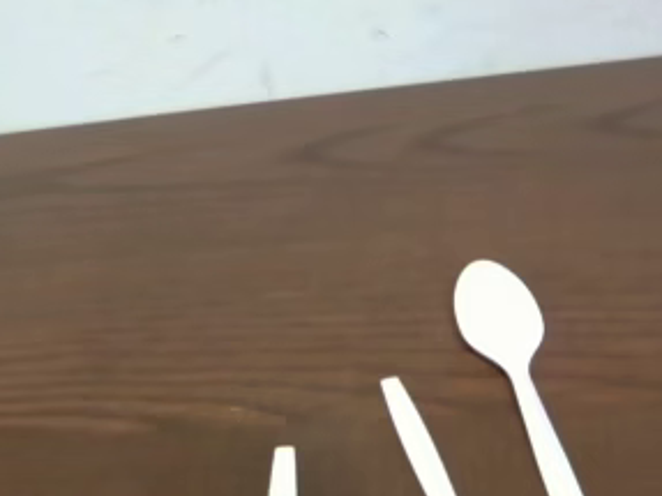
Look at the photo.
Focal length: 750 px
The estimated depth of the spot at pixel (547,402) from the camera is 32.2 centimeters.
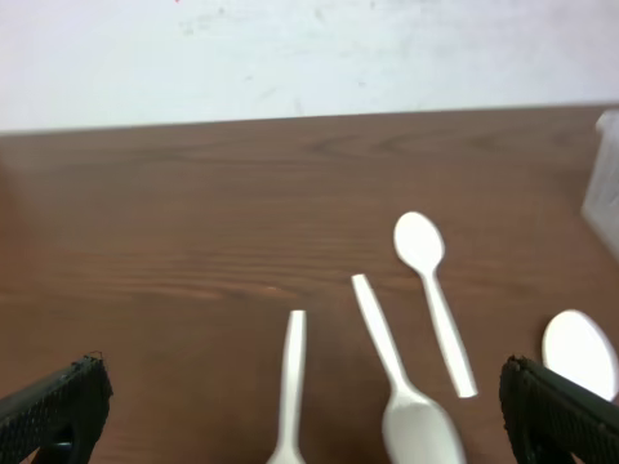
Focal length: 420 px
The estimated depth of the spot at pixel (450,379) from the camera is 26.5 centimeters.
